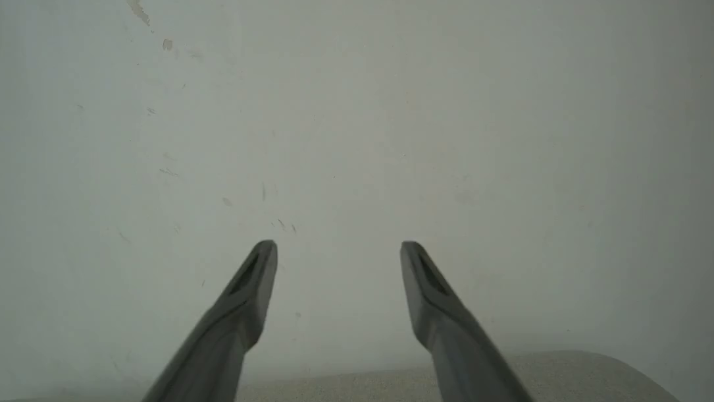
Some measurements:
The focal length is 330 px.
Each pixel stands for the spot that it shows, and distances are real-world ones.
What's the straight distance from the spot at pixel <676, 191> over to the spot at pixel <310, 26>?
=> 60.2 centimetres.
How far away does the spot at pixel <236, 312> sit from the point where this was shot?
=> 7.8 centimetres.
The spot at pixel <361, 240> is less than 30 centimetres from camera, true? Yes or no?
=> No.
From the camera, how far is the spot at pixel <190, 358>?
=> 6.4 centimetres.
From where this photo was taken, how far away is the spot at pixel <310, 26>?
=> 47.9 centimetres.
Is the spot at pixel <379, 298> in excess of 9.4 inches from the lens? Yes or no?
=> Yes.
